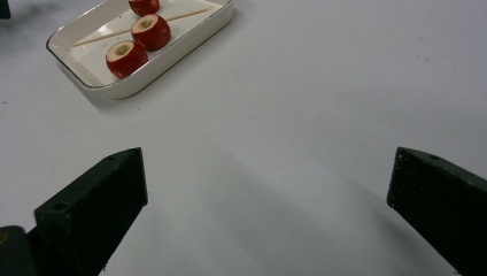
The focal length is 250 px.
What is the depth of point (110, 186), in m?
0.068
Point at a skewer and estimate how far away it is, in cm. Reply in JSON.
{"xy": [190, 14], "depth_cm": 24.0}
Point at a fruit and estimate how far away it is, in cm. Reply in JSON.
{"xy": [125, 56], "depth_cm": 18.3}
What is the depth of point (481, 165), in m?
0.107
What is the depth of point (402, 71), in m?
0.146
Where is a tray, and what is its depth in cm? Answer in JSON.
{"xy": [167, 61], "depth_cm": 19.0}
